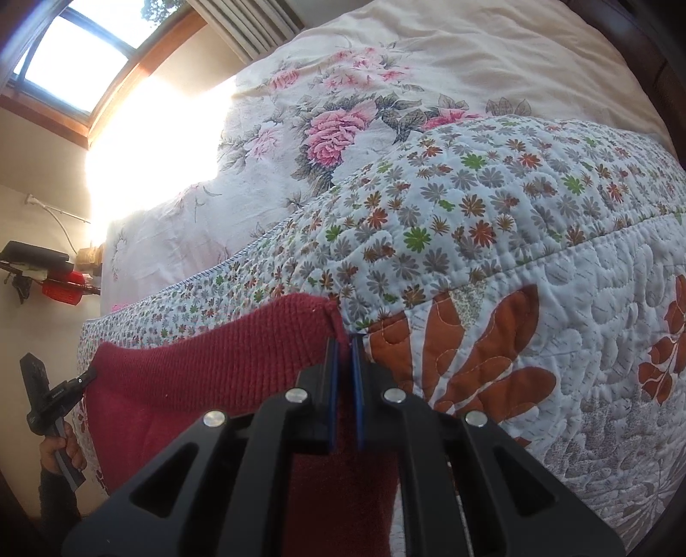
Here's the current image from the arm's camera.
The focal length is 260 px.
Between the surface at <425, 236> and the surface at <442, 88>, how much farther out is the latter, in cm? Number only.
19.1

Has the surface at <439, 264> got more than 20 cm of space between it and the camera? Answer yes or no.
no

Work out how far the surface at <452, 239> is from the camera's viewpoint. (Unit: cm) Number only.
12.6

